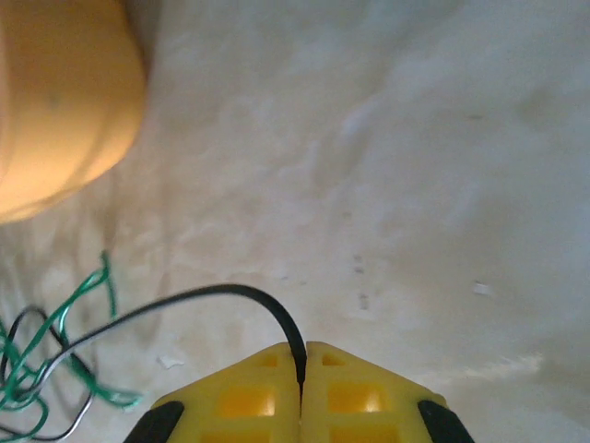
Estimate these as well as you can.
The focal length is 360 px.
Q: Camera-to-spot at 552,272 range?
A) 4.3 inches B) 2.7 inches
A: A
Q: How much distance separates the camera from the spot at 182,109?
A) 10.4 inches B) 6.2 inches C) 17.5 inches
A: B
Q: How far is the spot at 536,137 from me, looking through this camera?
A) 2.4 inches B) 4.2 inches C) 1.4 inches
A: B
Q: From the camera, how far is the spot at 518,108?
A) 4.2 inches B) 2.2 inches
A: A
Q: How far are the spot at 552,272 and the spot at 536,137 from each other?
A) 0.3 inches B) 0.8 inches C) 1.6 inches D) 3.5 inches
A: C
